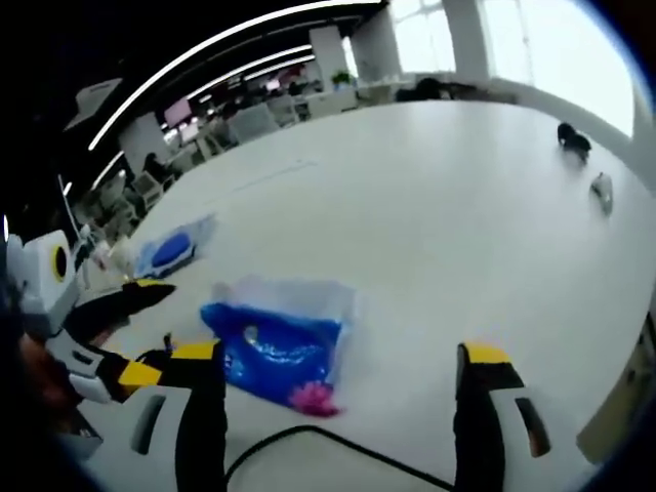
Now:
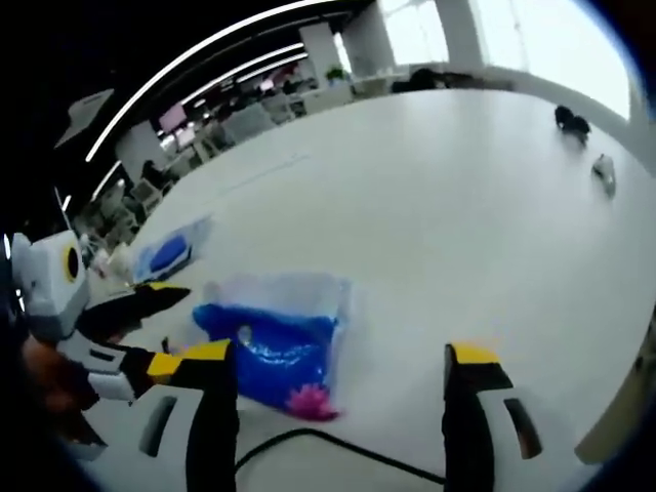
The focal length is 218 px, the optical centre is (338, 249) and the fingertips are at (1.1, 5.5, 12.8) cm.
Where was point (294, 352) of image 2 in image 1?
[299, 351]
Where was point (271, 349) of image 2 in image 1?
[276, 348]
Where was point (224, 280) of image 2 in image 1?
[236, 281]
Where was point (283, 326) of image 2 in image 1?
[290, 327]
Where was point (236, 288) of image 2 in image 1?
[244, 289]
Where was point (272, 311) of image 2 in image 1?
[280, 313]
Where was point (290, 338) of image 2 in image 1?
[296, 339]
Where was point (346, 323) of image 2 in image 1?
[350, 326]
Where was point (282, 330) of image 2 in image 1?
[289, 331]
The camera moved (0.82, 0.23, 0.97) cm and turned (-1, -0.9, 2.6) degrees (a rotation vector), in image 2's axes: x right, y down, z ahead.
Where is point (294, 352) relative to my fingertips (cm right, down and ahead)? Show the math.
In image 1: (299, 351)
Lens distortion: too large to triangulate
Estimated depth ≈ 13.5 cm
Right of the camera ≈ -3.0 cm
Down from the camera ≈ 7.0 cm
From the fingertips = (right, down, depth) - fingertips = (-3.0, 7.0, 13.5) - (1.1, 5.5, 12.8) = (-4.1, 1.5, 0.7) cm
Is that point where the fingertips would close? maybe
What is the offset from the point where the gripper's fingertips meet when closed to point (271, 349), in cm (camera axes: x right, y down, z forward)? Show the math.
In image 1: (276, 348)
Lens distortion: too large to triangulate
Estimated depth ≈ 14.1 cm
Right of the camera ≈ -4.9 cm
Down from the camera ≈ 7.2 cm
From the fingertips = (right, down, depth) - fingertips = (-4.9, 7.2, 14.1) - (1.1, 5.5, 12.8) = (-6.0, 1.7, 1.3) cm
Is that point where the fingertips would close? no
